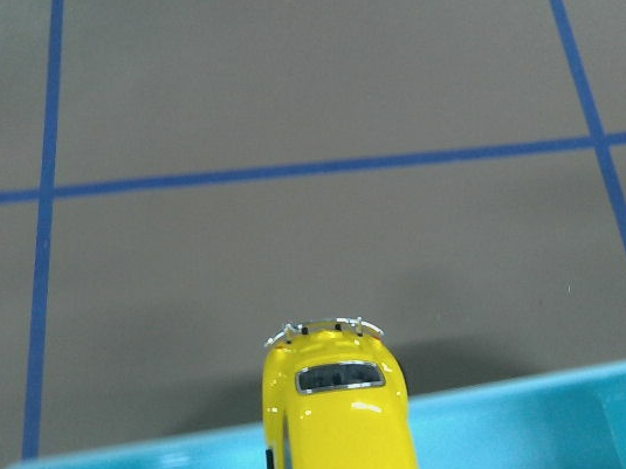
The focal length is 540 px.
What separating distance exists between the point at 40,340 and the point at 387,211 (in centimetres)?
24.5

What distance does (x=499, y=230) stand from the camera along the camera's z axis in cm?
36.1

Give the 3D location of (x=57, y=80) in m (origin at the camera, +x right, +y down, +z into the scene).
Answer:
(-0.194, -0.118, 0.414)

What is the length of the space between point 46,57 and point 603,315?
0.442m

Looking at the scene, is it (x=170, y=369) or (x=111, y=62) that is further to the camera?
(x=111, y=62)

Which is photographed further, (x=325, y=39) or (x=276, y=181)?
(x=325, y=39)

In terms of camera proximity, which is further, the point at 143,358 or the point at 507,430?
the point at 143,358

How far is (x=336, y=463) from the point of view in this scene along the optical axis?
148 mm

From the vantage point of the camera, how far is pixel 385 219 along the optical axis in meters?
0.367

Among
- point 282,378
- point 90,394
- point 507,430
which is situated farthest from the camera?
point 90,394

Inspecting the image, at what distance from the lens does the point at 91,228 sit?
0.372 metres

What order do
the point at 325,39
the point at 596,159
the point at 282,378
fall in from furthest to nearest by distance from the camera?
the point at 325,39 > the point at 596,159 > the point at 282,378

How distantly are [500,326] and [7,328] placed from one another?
1.049 feet

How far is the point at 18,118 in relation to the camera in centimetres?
40.3

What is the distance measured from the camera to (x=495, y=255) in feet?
1.167

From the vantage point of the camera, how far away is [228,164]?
38.5 cm

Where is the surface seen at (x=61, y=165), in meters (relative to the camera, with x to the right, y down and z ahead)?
(-0.181, -0.050, 0.389)

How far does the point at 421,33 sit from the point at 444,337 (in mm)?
231

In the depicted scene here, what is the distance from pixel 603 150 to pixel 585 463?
8.22 inches

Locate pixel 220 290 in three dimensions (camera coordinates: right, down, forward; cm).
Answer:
(-6.1, 3.7, 35.6)

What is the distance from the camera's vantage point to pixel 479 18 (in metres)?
0.417

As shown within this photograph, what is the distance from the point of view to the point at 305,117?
0.395 meters

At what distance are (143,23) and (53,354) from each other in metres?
0.260
